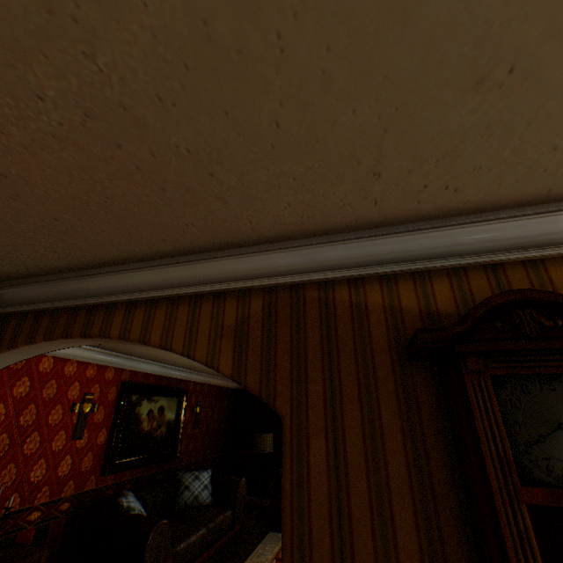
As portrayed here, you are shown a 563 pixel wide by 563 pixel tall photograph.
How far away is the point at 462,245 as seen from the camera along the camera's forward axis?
4.56 ft

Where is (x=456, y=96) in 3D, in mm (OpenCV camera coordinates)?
(534, -564, 857)

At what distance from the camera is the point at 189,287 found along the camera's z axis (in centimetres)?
175

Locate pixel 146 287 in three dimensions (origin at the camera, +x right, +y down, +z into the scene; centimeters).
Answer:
(-88, 4, 184)

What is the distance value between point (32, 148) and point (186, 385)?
6.57m

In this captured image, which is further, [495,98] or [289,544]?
[289,544]

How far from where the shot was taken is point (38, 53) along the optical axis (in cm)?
76

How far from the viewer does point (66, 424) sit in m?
3.98

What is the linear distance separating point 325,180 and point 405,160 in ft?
1.03

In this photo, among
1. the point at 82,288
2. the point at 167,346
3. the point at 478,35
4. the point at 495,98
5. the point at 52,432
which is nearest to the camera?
the point at 478,35

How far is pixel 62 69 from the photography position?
0.80m

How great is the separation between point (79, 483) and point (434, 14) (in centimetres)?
592

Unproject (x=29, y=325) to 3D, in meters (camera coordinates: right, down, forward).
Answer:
(-1.84, 0.32, 2.06)

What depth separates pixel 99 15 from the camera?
69 centimetres

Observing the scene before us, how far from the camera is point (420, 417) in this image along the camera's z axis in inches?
47.1

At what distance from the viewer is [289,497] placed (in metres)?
1.20

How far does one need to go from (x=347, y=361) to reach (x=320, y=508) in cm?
60

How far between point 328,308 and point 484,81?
1050mm

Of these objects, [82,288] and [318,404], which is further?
[82,288]

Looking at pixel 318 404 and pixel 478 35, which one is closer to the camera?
pixel 478 35

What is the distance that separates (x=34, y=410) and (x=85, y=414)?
2.41 ft

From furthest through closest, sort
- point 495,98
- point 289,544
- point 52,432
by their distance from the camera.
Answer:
point 52,432, point 289,544, point 495,98

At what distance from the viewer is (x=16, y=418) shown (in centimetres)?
342
